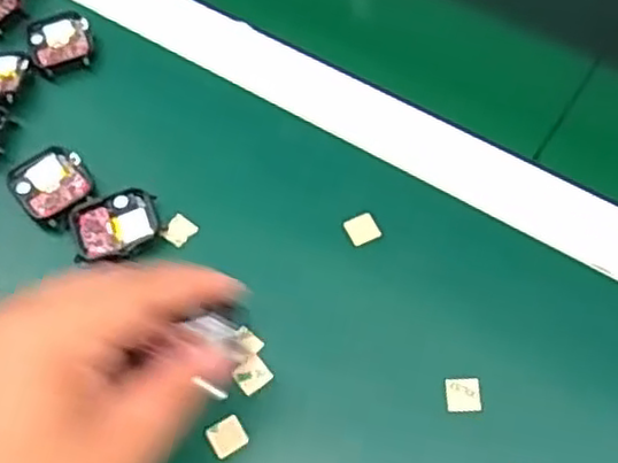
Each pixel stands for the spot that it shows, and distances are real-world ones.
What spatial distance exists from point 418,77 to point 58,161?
4.152 ft

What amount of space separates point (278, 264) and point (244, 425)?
0.288ft

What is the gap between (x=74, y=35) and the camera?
0.48 meters

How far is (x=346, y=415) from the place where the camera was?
35.1 cm

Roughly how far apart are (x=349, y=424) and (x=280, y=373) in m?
0.04

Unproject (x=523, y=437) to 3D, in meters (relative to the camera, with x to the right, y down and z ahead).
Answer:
(0.098, 0.094, 0.340)

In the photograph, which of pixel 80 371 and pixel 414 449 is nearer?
pixel 80 371

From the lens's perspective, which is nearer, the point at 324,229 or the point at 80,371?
the point at 80,371

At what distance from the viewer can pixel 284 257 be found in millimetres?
402

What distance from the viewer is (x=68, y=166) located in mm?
425

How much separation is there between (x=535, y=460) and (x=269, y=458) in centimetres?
12.0

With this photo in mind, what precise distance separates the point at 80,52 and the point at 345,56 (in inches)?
45.96

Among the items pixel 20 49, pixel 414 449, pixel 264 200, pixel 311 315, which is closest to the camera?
pixel 414 449

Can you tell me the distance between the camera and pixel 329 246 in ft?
1.32

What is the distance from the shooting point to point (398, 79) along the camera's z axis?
162.0cm

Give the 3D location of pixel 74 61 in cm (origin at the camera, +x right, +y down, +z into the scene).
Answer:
(-14.2, -10.3, 47.2)

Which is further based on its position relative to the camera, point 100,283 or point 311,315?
point 311,315

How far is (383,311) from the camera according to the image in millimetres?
381

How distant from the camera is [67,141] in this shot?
440 millimetres

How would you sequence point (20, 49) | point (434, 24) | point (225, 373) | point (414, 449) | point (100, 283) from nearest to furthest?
point (100, 283)
point (225, 373)
point (414, 449)
point (20, 49)
point (434, 24)

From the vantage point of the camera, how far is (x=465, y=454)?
0.34 m

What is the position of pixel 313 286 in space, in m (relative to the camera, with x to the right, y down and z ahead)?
(0.003, 0.029, 0.392)

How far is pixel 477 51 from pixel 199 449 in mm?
1325
